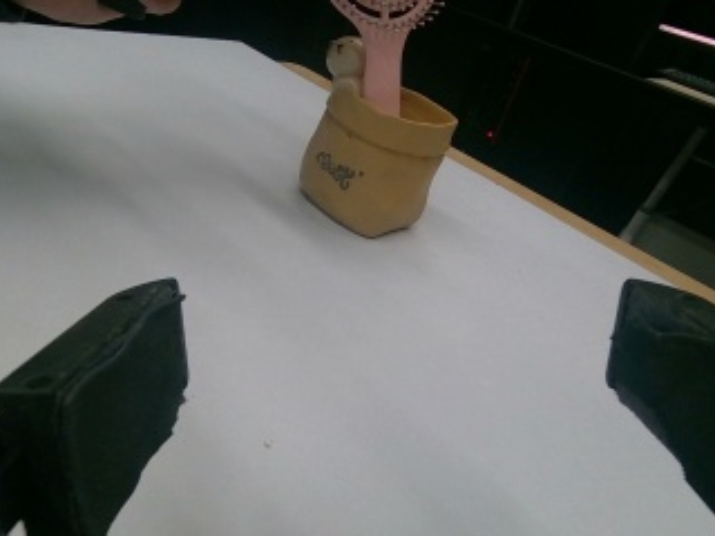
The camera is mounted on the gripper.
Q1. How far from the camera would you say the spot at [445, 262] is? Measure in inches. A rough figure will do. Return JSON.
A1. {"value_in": 12}

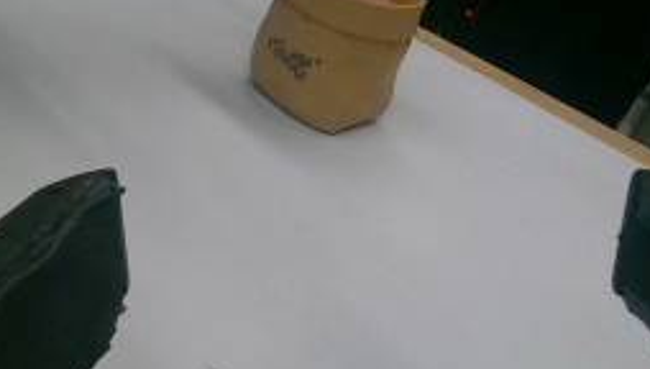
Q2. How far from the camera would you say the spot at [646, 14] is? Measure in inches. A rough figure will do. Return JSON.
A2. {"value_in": 58}

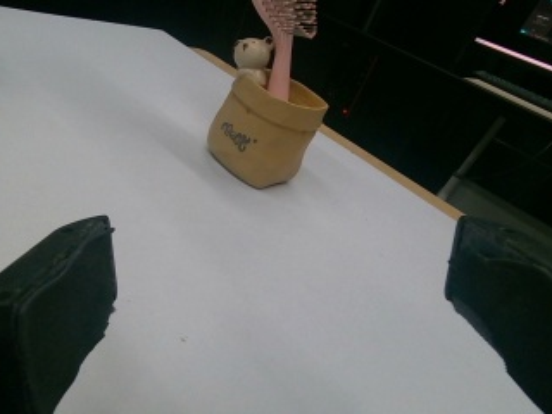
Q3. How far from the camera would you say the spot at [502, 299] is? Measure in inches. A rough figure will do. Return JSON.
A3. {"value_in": 3}

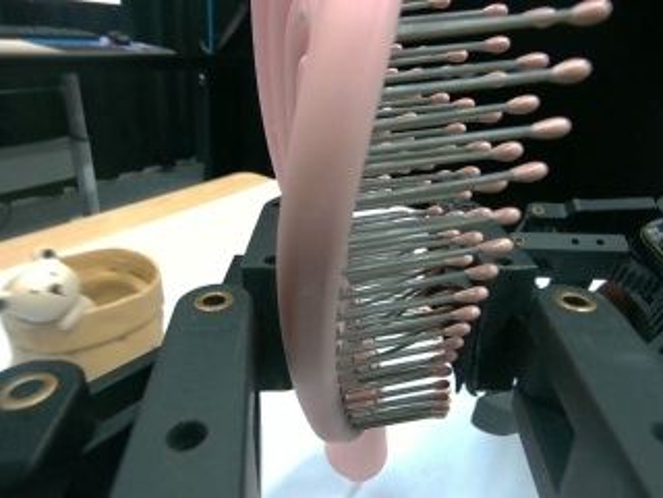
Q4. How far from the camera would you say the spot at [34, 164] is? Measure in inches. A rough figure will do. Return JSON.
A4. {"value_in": 63}

